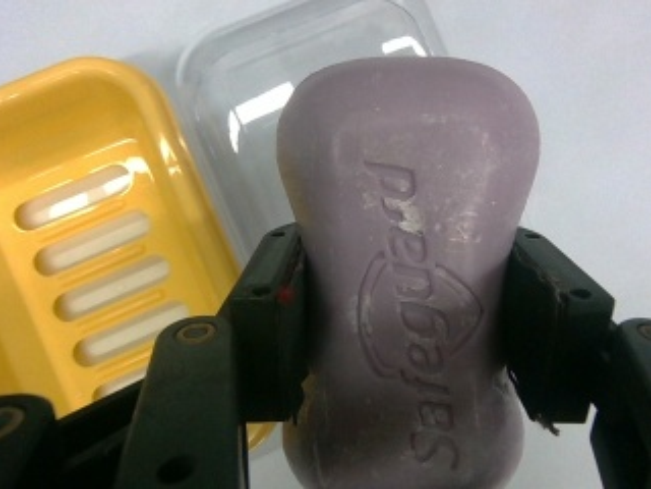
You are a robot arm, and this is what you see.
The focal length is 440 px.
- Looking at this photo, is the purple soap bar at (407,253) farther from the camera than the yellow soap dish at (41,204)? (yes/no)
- No
